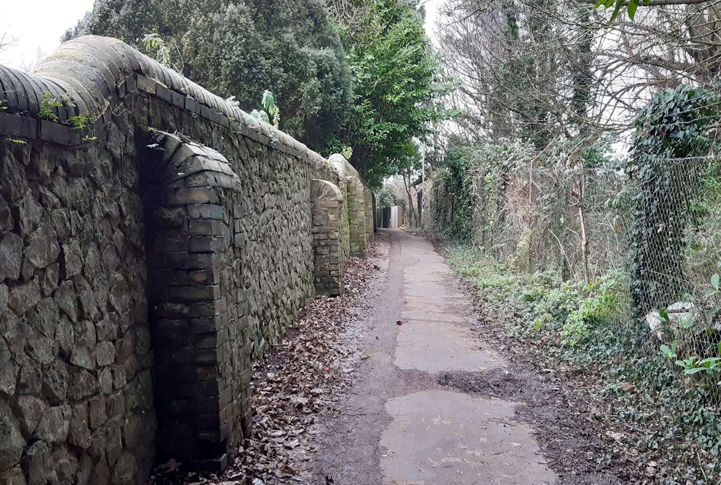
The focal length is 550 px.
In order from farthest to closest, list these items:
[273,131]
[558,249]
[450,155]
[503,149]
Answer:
[450,155] → [503,149] → [558,249] → [273,131]

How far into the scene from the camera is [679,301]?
4.59 m

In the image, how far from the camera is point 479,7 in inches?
238

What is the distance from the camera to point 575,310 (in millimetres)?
6755

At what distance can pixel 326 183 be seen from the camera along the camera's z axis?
32.3 ft

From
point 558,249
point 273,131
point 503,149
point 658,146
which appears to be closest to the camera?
point 658,146

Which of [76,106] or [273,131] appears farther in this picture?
[273,131]

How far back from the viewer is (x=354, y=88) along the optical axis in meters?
19.9

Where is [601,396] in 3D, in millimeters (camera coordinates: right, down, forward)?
(2239, 1429, 4901)

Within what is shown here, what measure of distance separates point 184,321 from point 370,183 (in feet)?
65.2

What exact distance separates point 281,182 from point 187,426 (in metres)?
4.25

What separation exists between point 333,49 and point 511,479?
15.6 meters

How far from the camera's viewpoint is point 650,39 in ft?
19.6

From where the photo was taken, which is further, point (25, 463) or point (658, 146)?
point (658, 146)

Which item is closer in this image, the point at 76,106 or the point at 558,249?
the point at 76,106

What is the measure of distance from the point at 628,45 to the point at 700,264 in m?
3.73

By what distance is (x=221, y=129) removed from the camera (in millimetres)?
5129

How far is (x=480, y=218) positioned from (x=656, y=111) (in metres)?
9.97

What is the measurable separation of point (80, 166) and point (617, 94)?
24.5ft

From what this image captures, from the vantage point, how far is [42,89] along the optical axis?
2.58m

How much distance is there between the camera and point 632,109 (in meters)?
7.91

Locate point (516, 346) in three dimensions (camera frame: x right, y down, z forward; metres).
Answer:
(1.99, 1.32, 6.78)

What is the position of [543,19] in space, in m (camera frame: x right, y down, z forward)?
(3.00, -3.64, 8.73)
